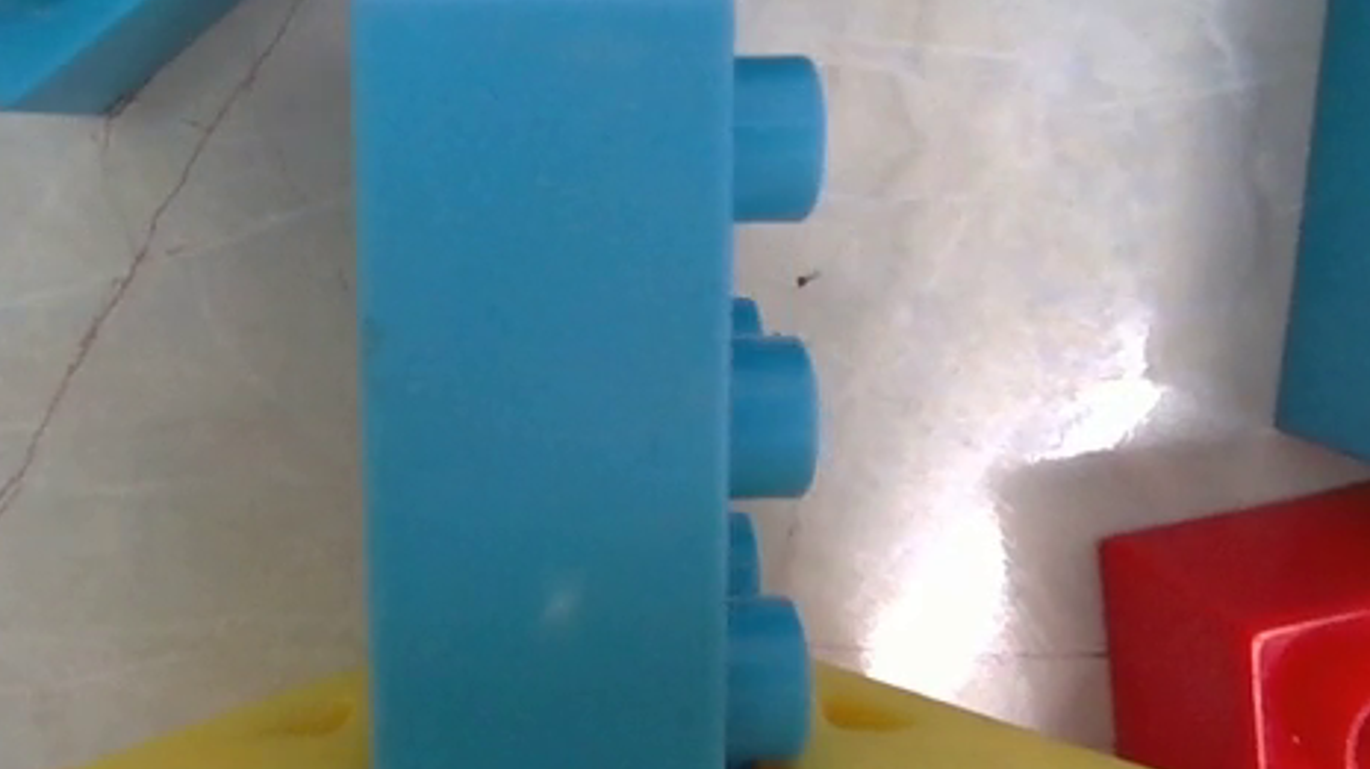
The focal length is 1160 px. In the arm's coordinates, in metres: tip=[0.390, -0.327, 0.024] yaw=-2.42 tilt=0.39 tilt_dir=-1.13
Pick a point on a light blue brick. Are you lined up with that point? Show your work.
Light blue brick: at (549, 484)
Where the gripper would land: (585, 718)
Gap right in the picture ≈ -0.005 m
Gap up in the picture ≈ 0.027 m
Picture right, in the arm's axes = (cos(yaw), sin(yaw)) = (cos(-2.42), sin(-2.42)) = (-0.751, -0.661)
Picture up, in the arm's axes = (-sin(yaw), cos(yaw)) = (0.661, -0.751)
Move = gap right * picture right + gap up * picture up = -0.005 * (-0.751, -0.661) + 0.027 * (0.661, -0.751) = (0.022, -0.017) m
Goal = tip + move = (0.390, -0.327) + (0.022, -0.017) = (0.412, -0.344) m
Distance to move = sqrt(0.022^2 + (-0.017)^2) = 0.028 m
Lined up (within 0.02 m)? 0.028 >= 0.02, so no
